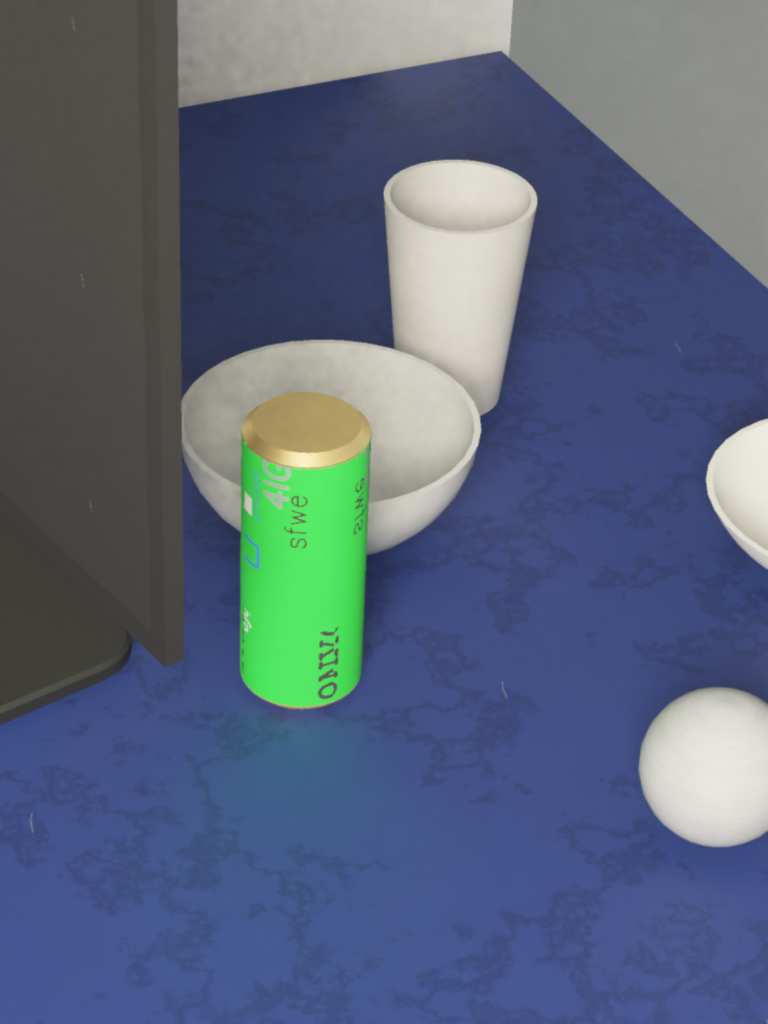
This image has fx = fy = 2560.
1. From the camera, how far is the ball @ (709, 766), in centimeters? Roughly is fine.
101 cm
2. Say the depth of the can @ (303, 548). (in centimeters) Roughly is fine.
105 cm
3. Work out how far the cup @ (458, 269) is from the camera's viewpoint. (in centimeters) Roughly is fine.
123 cm
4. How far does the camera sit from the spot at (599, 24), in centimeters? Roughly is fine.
318 cm
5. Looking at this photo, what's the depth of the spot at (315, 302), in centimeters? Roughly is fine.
138 cm
